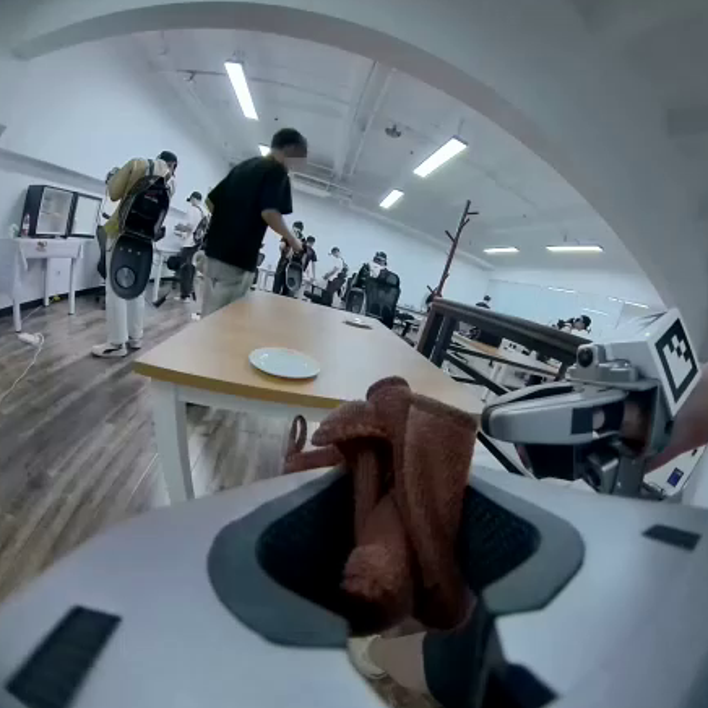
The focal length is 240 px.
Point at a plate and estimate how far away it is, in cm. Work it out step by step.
Position in the image: (291, 364)
Endpoints: (248, 357), (319, 368)
Size in the image = √((319 - 248)² + (368 - 357)²) = 72 px
Physical size ≈ 14.4 cm
Distance = focal length · physical size / size in the image = 240 · 14.4 / 72 = 48.0 cm
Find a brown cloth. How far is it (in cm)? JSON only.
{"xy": [403, 445], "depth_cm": 8.3}
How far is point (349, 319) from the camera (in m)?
1.281
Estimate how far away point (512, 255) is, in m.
5.200
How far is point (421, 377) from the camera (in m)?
0.685
